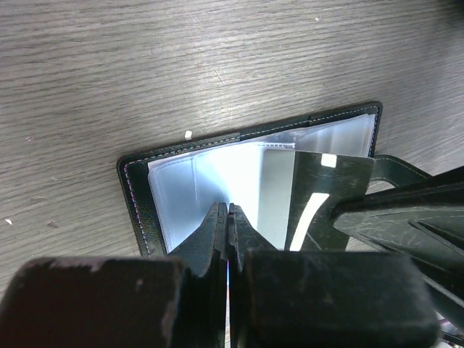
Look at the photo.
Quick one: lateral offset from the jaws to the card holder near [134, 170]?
Close to 4.0 cm to the left.
